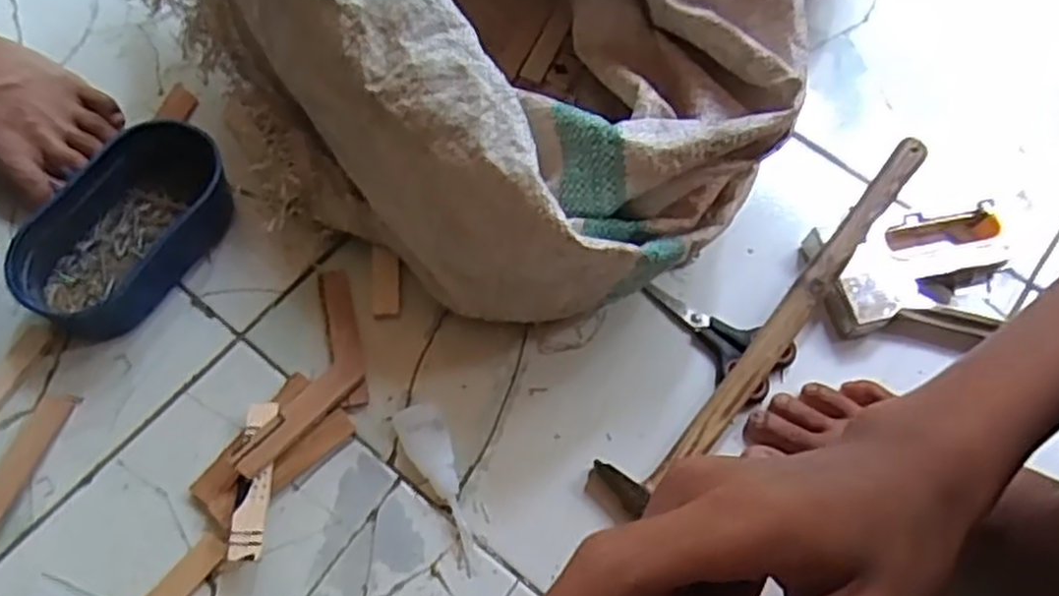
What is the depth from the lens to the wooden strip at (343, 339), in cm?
51.8
